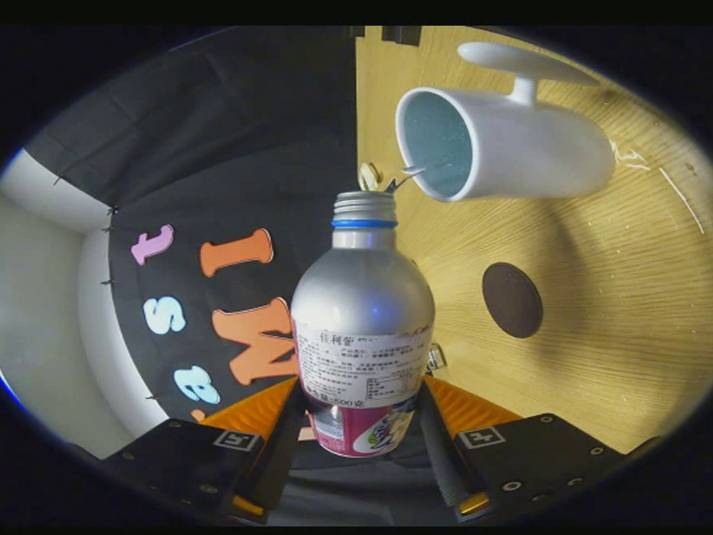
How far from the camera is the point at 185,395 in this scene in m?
0.859

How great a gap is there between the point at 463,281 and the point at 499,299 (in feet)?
0.267

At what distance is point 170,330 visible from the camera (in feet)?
2.828

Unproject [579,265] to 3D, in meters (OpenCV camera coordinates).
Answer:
(0.146, -0.005, 0.130)

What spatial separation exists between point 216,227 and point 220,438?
0.953 m

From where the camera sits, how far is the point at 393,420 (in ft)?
0.351

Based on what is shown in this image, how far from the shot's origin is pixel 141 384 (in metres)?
0.904

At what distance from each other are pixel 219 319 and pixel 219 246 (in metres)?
0.304

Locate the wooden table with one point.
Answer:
(639, 309)

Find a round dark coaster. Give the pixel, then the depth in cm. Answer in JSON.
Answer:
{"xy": [511, 299], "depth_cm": 23.1}

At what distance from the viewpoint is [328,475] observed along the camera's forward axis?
79.4cm

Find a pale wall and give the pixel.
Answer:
(43, 309)

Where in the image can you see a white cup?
[499, 146]

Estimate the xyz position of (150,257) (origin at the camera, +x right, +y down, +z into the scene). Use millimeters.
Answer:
(-837, -68, 855)

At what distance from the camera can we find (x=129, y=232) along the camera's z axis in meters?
0.833

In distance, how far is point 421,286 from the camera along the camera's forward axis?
106mm

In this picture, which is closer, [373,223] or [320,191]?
[373,223]

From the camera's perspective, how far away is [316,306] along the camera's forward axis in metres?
0.098

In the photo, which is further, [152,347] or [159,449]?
[152,347]

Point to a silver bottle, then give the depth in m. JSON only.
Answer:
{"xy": [362, 309], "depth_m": 0.093}

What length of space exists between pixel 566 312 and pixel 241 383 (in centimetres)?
105.2

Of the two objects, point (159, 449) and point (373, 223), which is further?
point (373, 223)
